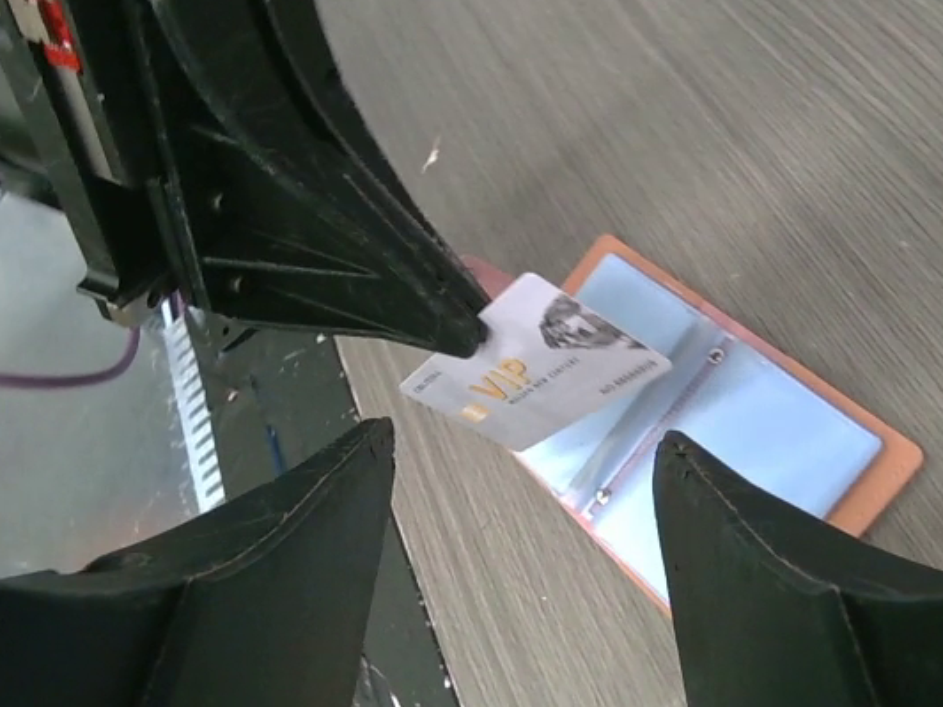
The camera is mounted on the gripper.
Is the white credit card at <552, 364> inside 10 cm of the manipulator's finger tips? Yep
